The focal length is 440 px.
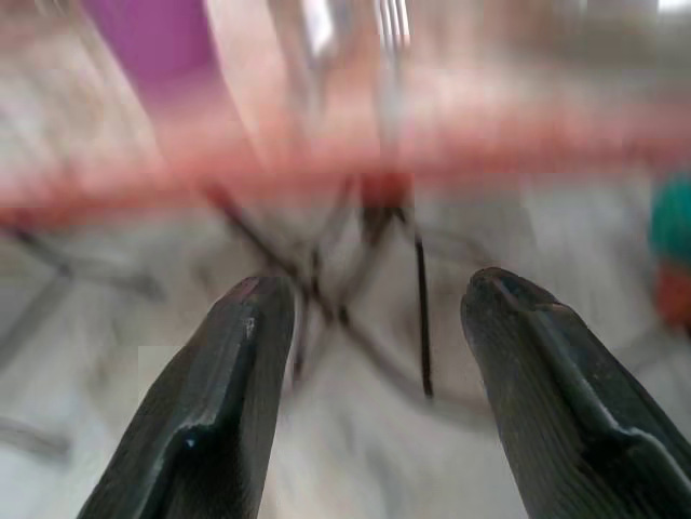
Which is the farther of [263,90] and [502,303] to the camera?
[263,90]

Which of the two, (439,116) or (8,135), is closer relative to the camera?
(439,116)

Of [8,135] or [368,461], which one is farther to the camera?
[368,461]

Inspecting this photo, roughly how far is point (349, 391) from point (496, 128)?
33.06 inches

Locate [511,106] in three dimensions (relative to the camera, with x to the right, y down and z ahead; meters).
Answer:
(0.070, -0.067, 0.189)

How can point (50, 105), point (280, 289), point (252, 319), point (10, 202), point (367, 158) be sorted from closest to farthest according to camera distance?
point (252, 319) < point (280, 289) < point (367, 158) < point (10, 202) < point (50, 105)

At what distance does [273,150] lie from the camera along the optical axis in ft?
0.61

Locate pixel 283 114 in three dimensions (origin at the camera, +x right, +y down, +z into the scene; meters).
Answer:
(-0.033, -0.072, 0.216)

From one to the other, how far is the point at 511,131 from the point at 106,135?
0.20 m

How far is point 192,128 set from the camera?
0.717 ft

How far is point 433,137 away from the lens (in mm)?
176

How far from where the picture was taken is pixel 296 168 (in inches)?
7.18

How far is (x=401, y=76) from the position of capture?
0.23 meters

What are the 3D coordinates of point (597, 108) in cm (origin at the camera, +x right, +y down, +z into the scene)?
(10.1, -6.2, 17.7)

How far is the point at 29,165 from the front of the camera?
21.1cm

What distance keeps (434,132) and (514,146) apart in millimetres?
32

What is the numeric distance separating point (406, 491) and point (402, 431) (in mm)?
108

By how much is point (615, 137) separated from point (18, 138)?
29.4 cm

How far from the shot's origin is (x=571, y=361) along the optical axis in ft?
0.20

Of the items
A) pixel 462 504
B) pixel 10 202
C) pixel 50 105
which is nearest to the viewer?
pixel 10 202

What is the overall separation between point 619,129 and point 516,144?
3.8 centimetres

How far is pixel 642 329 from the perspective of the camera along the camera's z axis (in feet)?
3.20

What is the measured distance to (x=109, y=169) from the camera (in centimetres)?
19.6
